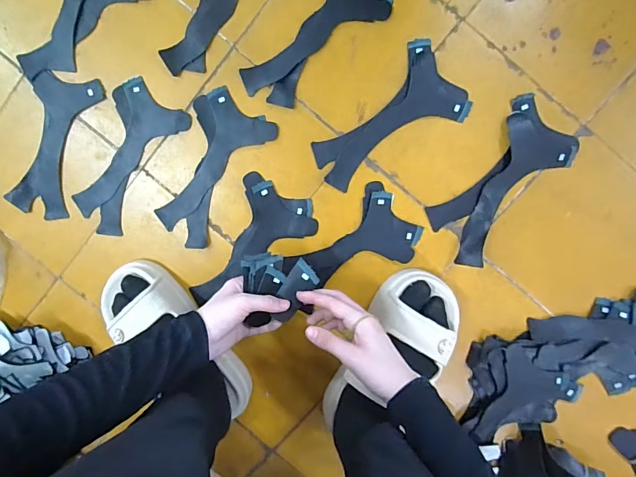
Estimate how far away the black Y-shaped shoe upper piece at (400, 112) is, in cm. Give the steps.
Edge pixels: (325, 182), (457, 86)
Real size ~ 20.9 cm
Size in pixels = sqrt((457 - 325)**2 + (182 - 86)**2) = 163 px
Focal length ~ 400 px
Depth = focal length * real size / size in pixels = 400 * 20.9 / 163 = 51.3 cm
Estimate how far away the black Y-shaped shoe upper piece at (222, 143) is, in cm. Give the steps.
Edge pixels: (241, 111), (165, 228)
Real size ~ 18.7 cm
Size in pixels = sqrt((241 - 165)**2 + (228 - 111)**2) = 140 px
Depth = focal length * real size / size in pixels = 400 * 18.7 / 140 = 53.4 cm
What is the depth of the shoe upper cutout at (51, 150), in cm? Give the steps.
Edge pixels: (79, 83), (47, 220)
Real size ~ 19.0 cm
Size in pixels = sqrt((79 - 47)**2 + (220 - 83)**2) = 141 px
Depth = focal length * real size / size in pixels = 400 * 19.0 / 141 = 53.9 cm
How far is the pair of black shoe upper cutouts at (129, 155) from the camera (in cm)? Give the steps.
Edge pixels: (177, 110), (98, 234)
Real size ~ 19.8 cm
Size in pixels = sqrt((177 - 98)**2 + (234 - 110)**2) = 147 px
Depth = focal length * real size / size in pixels = 400 * 19.8 / 147 = 53.9 cm
